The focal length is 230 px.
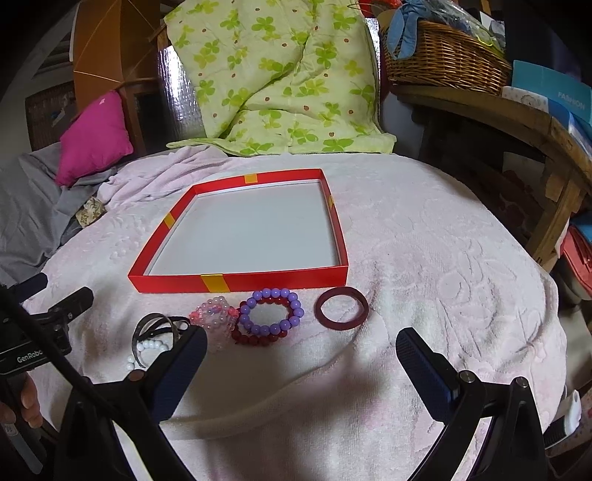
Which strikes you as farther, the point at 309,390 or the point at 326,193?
the point at 326,193

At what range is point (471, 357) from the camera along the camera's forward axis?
15.8cm

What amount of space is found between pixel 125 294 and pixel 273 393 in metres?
0.249

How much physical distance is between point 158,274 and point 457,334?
0.363 m

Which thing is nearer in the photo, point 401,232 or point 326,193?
point 401,232

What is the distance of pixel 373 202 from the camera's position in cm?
37.0

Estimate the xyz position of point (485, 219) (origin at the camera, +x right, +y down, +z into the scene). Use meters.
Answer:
(0.366, -0.081, 0.334)

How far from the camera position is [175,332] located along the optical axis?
189 mm

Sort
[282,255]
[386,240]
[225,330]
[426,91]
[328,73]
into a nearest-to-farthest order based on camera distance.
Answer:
[225,330], [282,255], [386,240], [426,91], [328,73]

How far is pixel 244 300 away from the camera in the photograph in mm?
231

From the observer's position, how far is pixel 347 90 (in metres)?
0.683

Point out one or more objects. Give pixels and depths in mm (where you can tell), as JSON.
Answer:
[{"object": "red tray", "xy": [237, 283], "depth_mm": 227}, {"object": "pink blanket", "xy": [426, 259], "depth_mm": 265}, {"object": "purple bead bracelet", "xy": [272, 311]}]

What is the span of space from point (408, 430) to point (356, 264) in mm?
191

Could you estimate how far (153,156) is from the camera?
0.603 metres

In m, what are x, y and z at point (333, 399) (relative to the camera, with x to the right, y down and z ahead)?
(0.026, 0.107, 0.152)

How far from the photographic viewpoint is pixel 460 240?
28.8 cm

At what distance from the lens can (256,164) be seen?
1.878 ft

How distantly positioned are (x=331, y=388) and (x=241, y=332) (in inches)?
3.77
